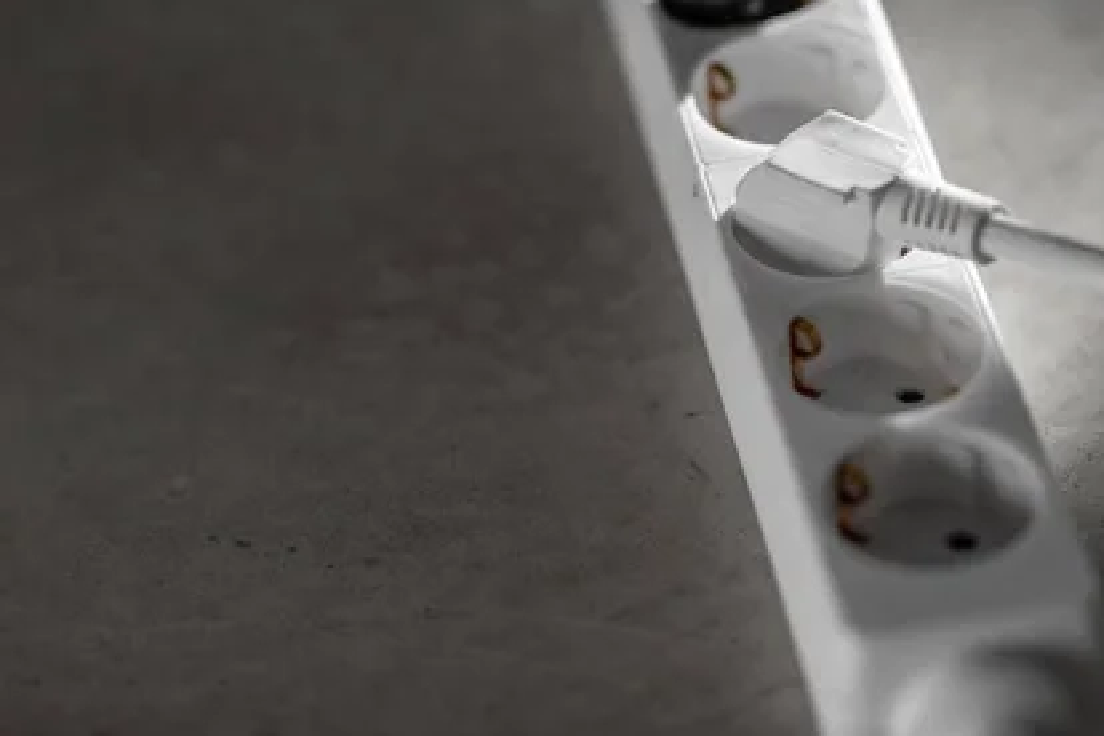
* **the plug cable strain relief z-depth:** 29.3 inches
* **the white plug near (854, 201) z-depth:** 29.7 inches
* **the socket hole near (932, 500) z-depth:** 29.0 inches
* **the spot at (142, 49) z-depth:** 36.3 inches
